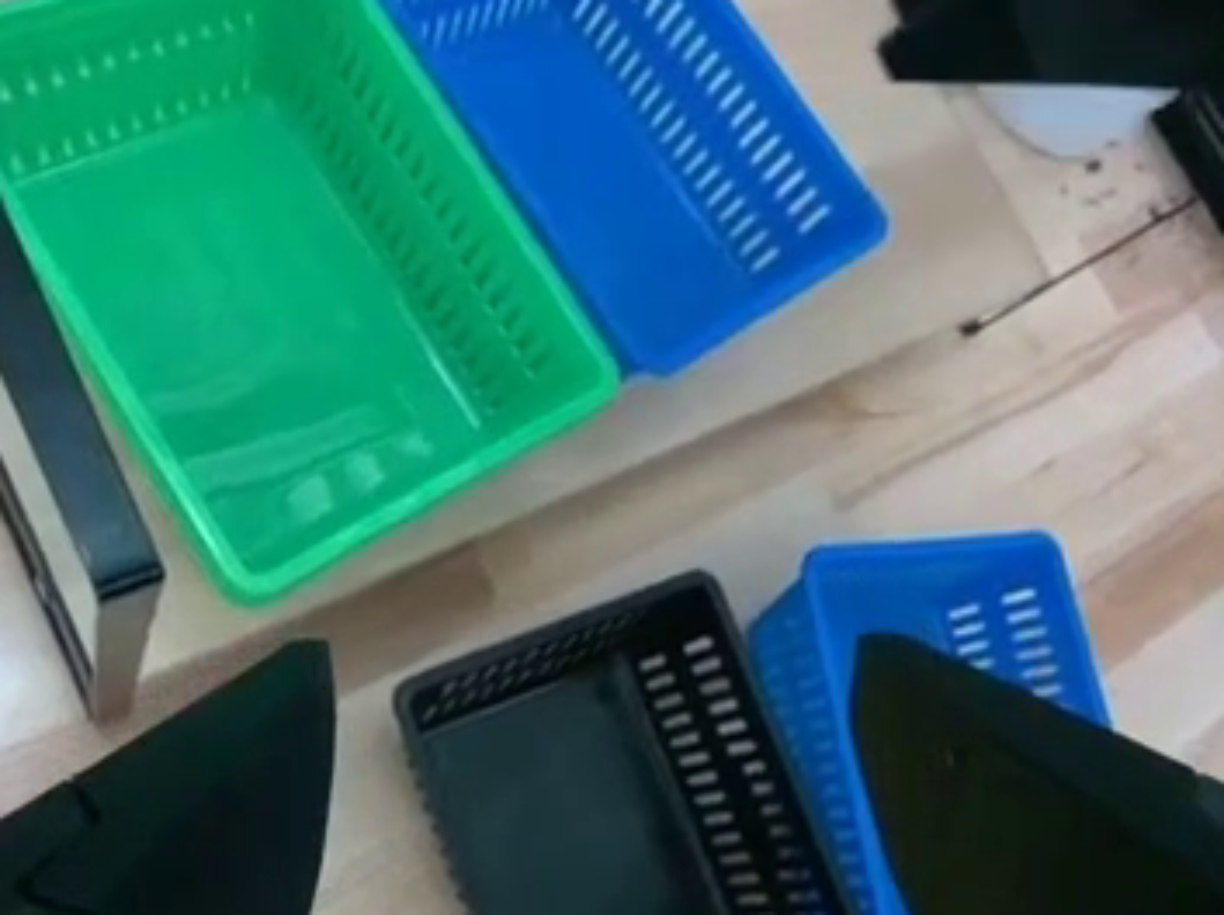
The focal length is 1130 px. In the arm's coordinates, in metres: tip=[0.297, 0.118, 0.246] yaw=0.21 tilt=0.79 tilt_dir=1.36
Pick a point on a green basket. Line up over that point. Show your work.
Green basket: at (254, 220)
Going straight down, the gripper lands at: (200, 839)
Error right in the picture ≈ -0.010 m (measured in the arm's xy plane; from this camera angle, the point appears right of the landing spot)
Error up in the picture ≈ 0.171 m
Picture right, in the arm's axes = (cos(yaw), sin(yaw)) = (cos(0.21), sin(0.21)) = (0.978, 0.208)
Picture up, in the arm's axes = (-sin(yaw), cos(yaw)) = (-0.208, 0.978)
Move = error right · picture right + error up · picture up = -0.010 · (0.978, 0.208) + 0.171 · (-0.208, 0.978) = (-0.045, 0.165) m
Goal = tip + move = (0.297, 0.118) + (-0.045, 0.165) = (0.252, 0.283) m
Length of the move = √((-0.045)² + 0.165²) = 0.171 m
Lined up to begin with (within 0.02 m)? 0.171 ≥ 0.02, so no
